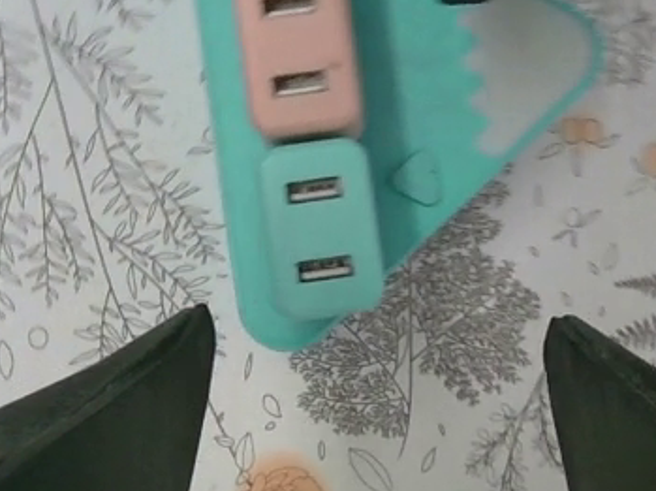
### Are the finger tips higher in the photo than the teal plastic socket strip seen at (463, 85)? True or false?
False.

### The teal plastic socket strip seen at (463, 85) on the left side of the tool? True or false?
false

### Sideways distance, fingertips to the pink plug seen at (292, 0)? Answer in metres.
Something like 0.020 m left.

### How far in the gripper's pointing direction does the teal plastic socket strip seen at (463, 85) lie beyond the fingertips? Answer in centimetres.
9.2 cm along the approach axis.

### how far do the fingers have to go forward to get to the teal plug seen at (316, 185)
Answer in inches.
1.4 in.

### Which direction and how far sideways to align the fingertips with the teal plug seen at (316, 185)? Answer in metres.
0.014 m left.

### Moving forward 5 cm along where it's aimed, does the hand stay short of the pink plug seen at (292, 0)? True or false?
true

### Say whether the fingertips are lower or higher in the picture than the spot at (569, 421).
The fingertips are higher in the picture.

